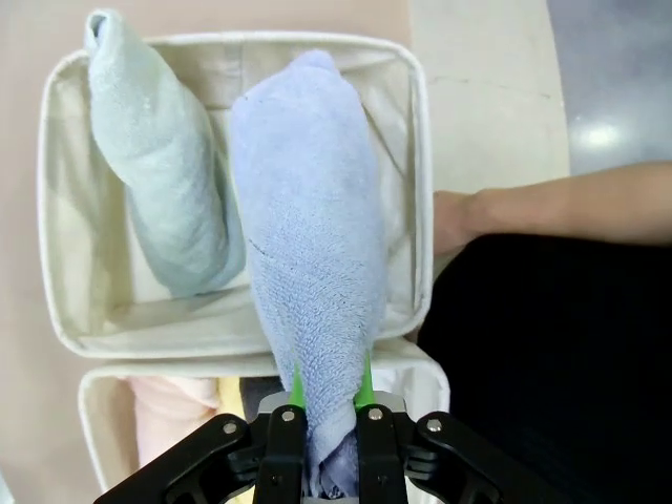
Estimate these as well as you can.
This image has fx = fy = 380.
how far away is the point at (622, 212) from the camera in this shot
Roughly is fine.
=> approx. 262 mm
Tell me which of the point at (488, 179) and the point at (348, 19) is more distant from the lens.
=> the point at (488, 179)
what depth is the point at (412, 363) at
Roughly is fine.
=> approx. 258 mm
Say the depth of the point at (317, 164). Roughly is fine.
=> approx. 157 mm
Range to the point at (481, 121)? Roughly is fine.
=> approx. 1306 mm
